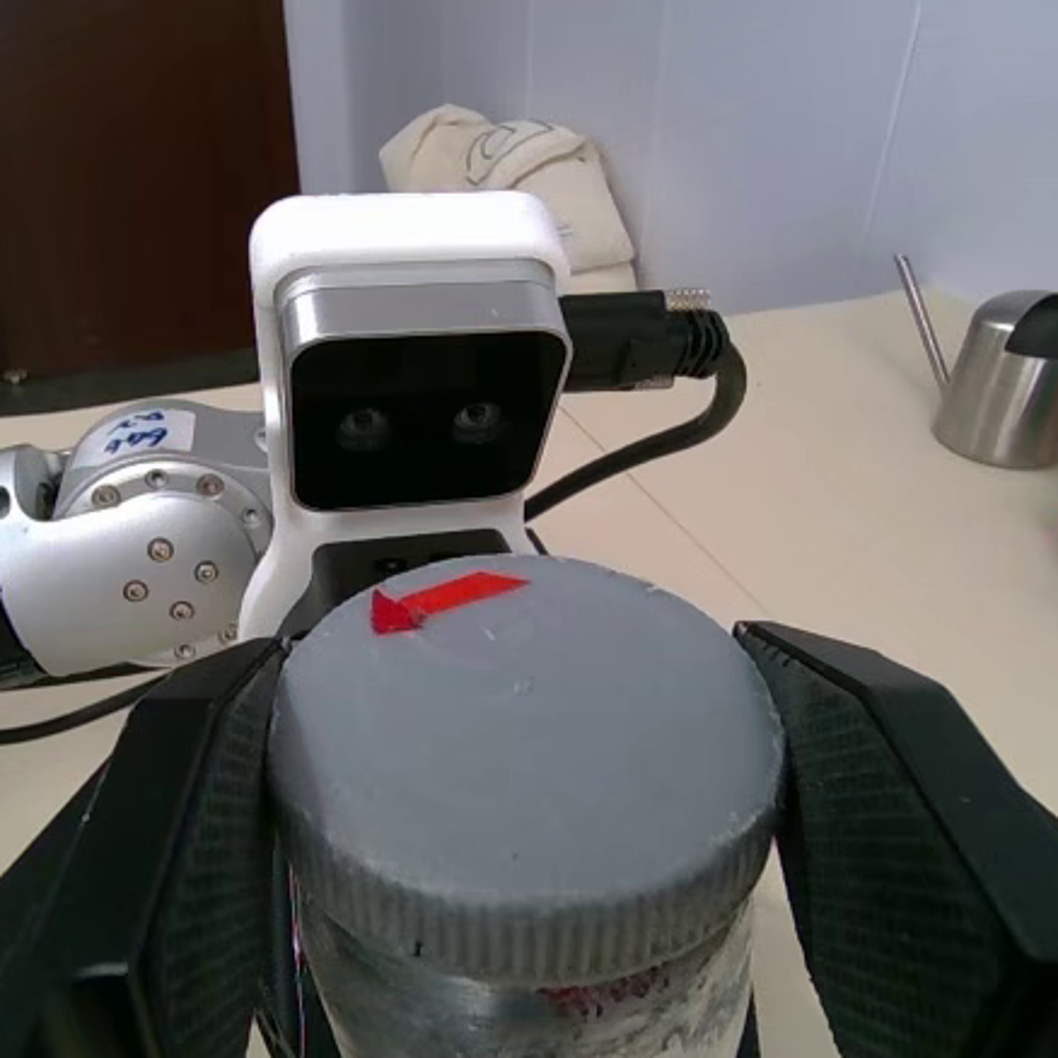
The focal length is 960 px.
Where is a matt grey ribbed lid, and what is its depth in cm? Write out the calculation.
Position in the image: (530, 783)
Edges: (274, 734), (774, 805)
Size in pixels = sqrt((774 - 274)^2 + (805 - 734)^2) = 505 px
Actual size: about 4.5 cm
Distance from the camera = focal length * actual size / size in pixels = 960 * 4.5 / 505 = 8.6 cm
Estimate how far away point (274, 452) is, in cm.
15.3
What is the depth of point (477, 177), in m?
1.336
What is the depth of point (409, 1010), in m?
0.085
